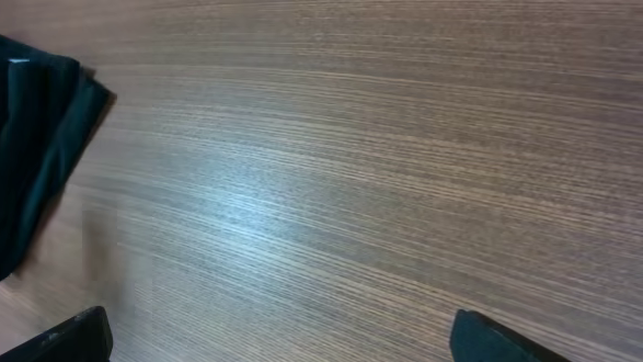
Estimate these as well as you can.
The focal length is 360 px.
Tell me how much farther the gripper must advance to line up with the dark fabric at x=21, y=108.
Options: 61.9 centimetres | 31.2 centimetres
31.2 centimetres
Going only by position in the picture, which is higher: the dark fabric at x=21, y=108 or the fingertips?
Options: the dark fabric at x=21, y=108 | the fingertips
the dark fabric at x=21, y=108
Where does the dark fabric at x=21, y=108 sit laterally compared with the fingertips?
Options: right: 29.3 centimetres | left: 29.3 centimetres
left: 29.3 centimetres
